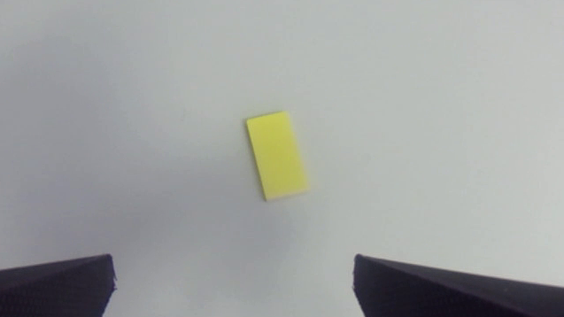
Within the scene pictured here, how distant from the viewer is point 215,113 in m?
0.207

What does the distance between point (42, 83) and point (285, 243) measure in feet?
0.563

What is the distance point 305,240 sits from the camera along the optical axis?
0.611ft

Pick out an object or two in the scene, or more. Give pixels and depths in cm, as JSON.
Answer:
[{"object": "yellow brick", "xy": [277, 155], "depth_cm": 19.5}]

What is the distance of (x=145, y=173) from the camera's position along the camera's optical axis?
0.195 meters

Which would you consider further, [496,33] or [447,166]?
[496,33]

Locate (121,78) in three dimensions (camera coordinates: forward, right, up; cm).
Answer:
(21.4, -9.0, 4.6)

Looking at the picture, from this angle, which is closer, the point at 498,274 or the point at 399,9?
the point at 498,274

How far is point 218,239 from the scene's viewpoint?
0.608 ft

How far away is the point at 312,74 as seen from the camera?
8.51 inches

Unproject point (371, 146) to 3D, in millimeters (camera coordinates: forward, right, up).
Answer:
(203, 45, 6)

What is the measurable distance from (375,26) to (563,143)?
0.140 meters

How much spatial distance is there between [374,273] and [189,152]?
128 mm

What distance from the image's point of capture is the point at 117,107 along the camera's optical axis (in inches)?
8.16

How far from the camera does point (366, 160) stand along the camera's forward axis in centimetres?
20.0

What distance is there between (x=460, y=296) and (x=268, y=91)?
0.538 feet

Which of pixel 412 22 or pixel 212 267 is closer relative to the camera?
pixel 212 267

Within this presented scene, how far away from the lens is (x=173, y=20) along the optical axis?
228 millimetres
